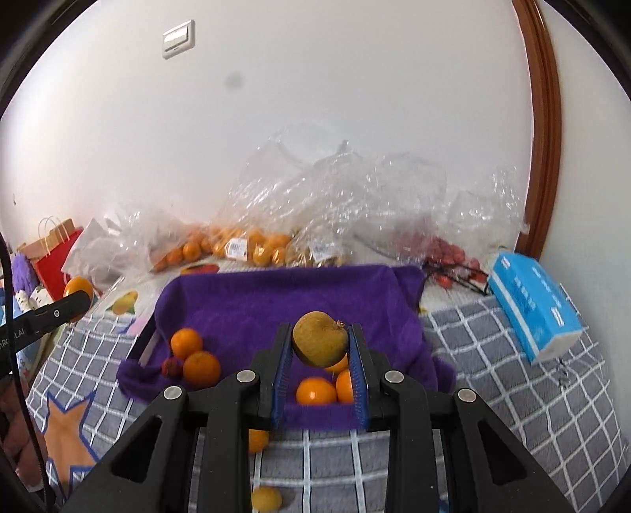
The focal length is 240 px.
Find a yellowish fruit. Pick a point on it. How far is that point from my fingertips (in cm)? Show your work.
Where the fingertips would meet: at (322, 335), depth ≈ 12.9 cm
Yellowish fruit: at (320, 339), depth ≈ 10.4 cm
Forward = object depth - fingertip depth = 10.4 - 12.9 = -2.5 cm
Right of the fingertips ≈ -0.1 cm
Down from the fingertips ≈ -0.6 cm
Straight-line distance = √(forward² + right² + down²) = √((-2.5)² + (-0.1)² + (-0.6)²) = 2.6 cm
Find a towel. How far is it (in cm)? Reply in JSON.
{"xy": [237, 312], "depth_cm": 31.7}
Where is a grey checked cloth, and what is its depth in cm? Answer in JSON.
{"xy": [331, 472], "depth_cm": 14.7}
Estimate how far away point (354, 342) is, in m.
0.102
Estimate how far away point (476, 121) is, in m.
0.342
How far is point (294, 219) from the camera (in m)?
0.420
